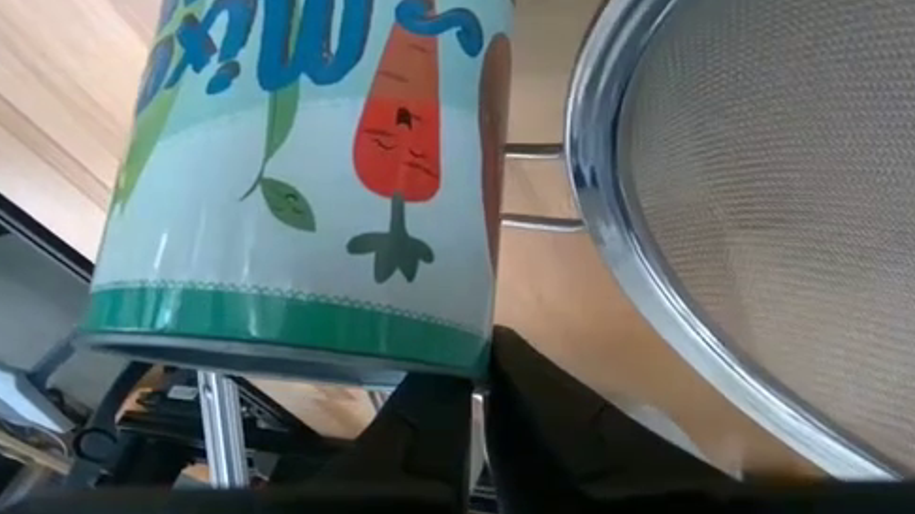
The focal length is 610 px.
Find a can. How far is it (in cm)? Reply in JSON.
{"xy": [300, 243], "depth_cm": 7.7}
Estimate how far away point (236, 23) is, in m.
0.084
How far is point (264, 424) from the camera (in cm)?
45.4
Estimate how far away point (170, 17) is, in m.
0.092
